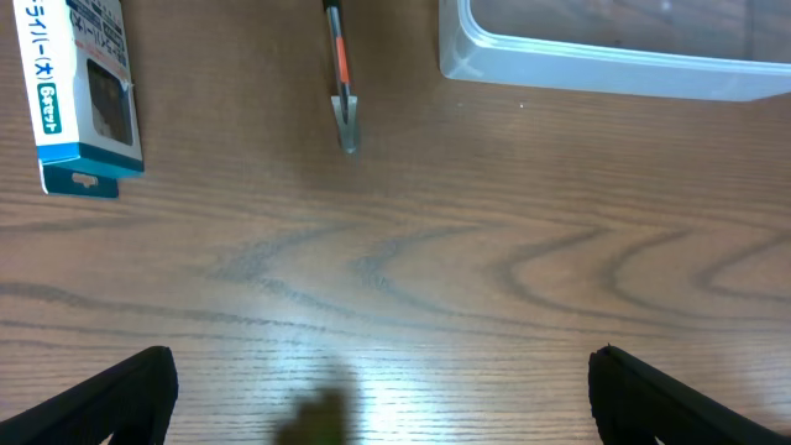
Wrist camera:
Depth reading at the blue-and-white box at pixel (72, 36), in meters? Its depth is about 0.219 m.
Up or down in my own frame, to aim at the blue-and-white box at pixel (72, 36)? Should be up.
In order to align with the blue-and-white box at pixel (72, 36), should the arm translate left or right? Left, that's it.
